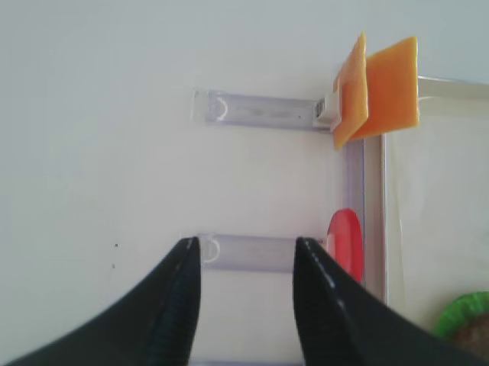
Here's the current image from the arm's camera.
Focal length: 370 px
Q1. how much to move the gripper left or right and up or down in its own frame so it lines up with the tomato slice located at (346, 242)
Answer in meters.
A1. 0.085m to the right, 0.104m down.

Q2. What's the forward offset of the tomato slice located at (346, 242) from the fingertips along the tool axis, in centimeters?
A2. 16.7cm.

